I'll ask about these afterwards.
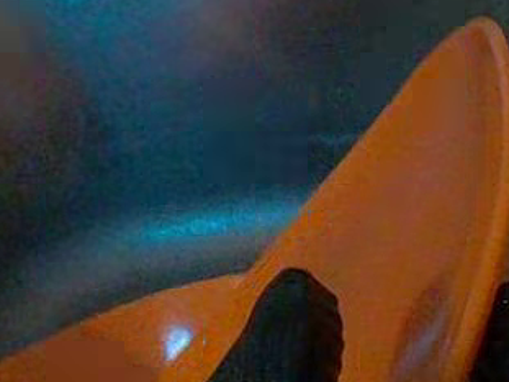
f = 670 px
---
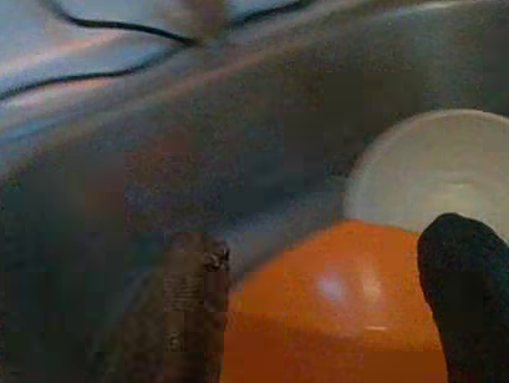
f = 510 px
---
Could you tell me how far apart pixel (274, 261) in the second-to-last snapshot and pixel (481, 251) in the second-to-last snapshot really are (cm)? 16.3
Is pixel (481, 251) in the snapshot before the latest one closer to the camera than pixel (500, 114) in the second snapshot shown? yes
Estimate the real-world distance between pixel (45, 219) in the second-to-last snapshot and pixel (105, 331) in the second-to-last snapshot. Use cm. 11.0
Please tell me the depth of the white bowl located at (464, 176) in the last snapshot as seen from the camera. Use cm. 41.4
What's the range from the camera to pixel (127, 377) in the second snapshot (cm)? 6.4
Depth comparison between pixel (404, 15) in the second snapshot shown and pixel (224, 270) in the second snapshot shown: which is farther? pixel (404, 15) in the second snapshot shown
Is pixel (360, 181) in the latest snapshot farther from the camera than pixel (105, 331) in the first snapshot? yes
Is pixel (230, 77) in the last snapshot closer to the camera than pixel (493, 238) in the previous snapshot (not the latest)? no
